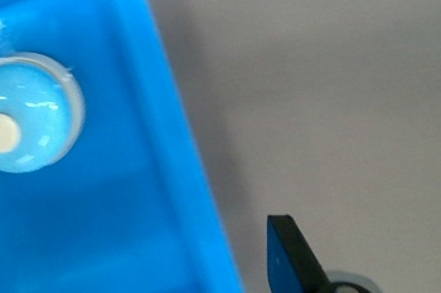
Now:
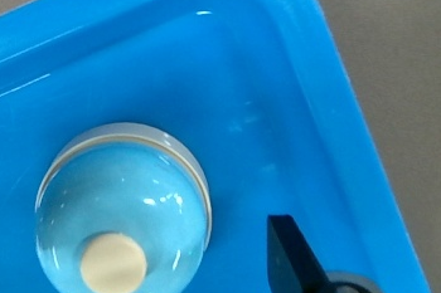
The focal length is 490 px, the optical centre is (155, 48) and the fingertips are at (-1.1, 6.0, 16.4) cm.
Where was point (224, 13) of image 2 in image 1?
out of view
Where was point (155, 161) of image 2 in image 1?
[41, 79]
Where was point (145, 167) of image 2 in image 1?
[34, 83]
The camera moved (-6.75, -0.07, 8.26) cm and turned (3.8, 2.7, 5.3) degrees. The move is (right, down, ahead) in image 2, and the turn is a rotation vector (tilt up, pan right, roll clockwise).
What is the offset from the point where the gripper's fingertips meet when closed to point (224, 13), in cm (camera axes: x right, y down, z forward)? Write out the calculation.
Same point in image 1: out of view, so can't triangulate
Estimated depth ≈ 16.1 cm
Right of the camera = (x - centre x) · depth / focal length = (224 - 155) · 16.1 / 490 = 2.3 cm
Down from the camera = (y - centre y) · depth / focal length = (13 - 48) · 16.1 / 490 = -1.1 cm
From the fingertips = (right, down, depth) - fingertips = (2.3, -1.1, 16.1) - (-1.1, 6.0, 16.4) = (3.4, -7.1, -0.3) cm
Is that point where the fingertips would close? no
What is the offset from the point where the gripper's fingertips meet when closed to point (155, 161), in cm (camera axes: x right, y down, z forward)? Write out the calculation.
Same point in image 1: (41, 79)
Lens distortion: small
With the camera's turn undone = (41, 79) rotated by (-3.8, -2.7, -5.3) degrees = (20, 124)
Parallax in x = 20 - 155 = -135 px
Pixels from centre = 20 - 155 = -135 px
Depth = (focal length · move right - pixels from centre · move ahead) / parallax = (490 · (-6.75) - (-135) · 8.26) / (-135) = (-3307.5 - (-1115.1)) / (-135) = -2192.4 / (-135) = 16.2 cm
Right of the camera = (x - centre x) · depth / focal length = (155 - 155) · 16.2 / 490 = 0.0 cm
Down from the camera = (y - centre y) · depth / focal length = (161 - 48) · 16.2 / 490 = 3.7 cm
From the fingertips = (right, down, depth) - fingertips = (0.0, 3.7, 16.2) - (-1.1, 6.0, 16.4) = (1.1, -2.3, -0.2) cm
Is that point where the fingertips would close? no
